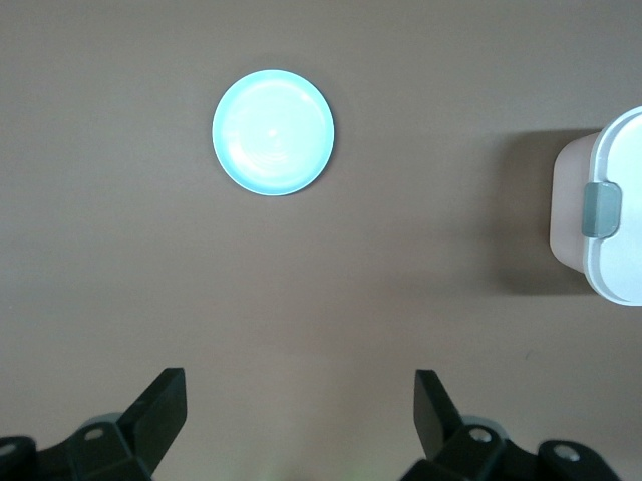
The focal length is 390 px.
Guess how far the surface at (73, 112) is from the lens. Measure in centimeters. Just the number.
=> 61.1
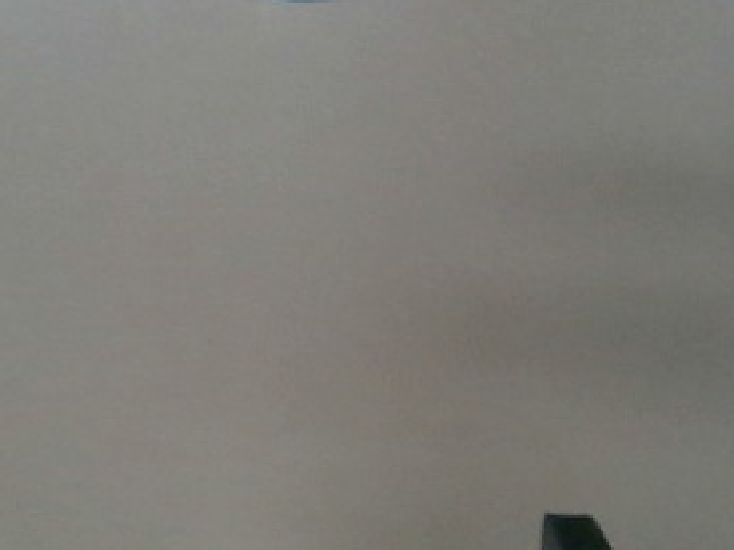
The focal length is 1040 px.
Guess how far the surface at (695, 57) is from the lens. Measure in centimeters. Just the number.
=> 60.6
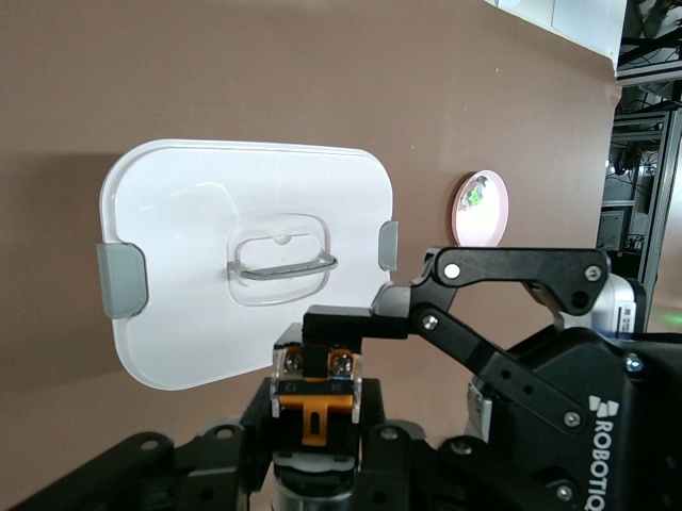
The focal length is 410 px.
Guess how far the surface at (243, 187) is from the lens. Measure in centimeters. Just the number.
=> 40.1
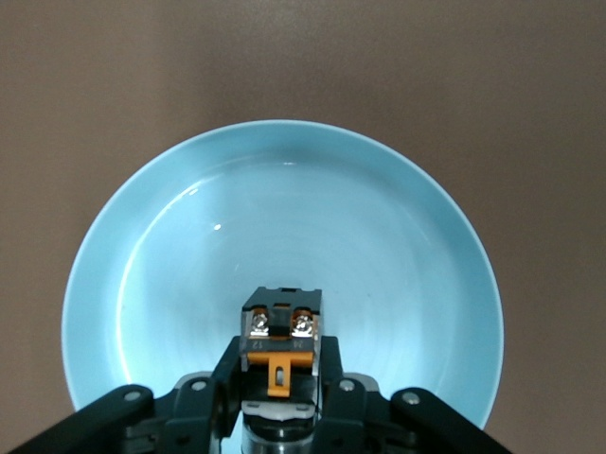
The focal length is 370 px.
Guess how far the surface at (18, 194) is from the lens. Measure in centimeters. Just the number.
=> 17.3
